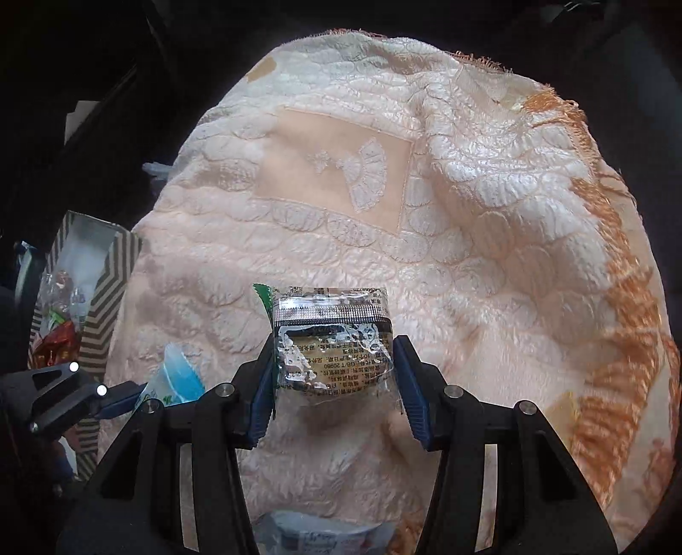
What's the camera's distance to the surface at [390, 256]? about 21.4 centimeters
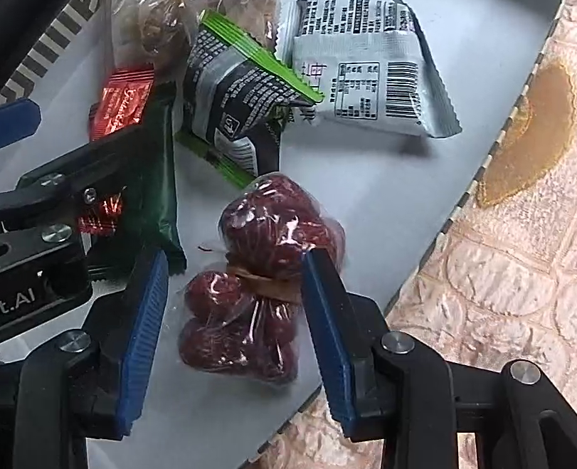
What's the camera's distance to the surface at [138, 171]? about 19.2 centimeters
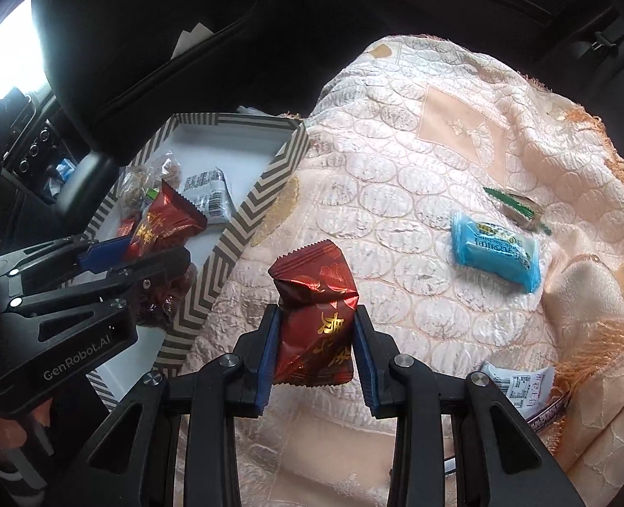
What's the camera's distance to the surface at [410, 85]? about 26.2 centimeters
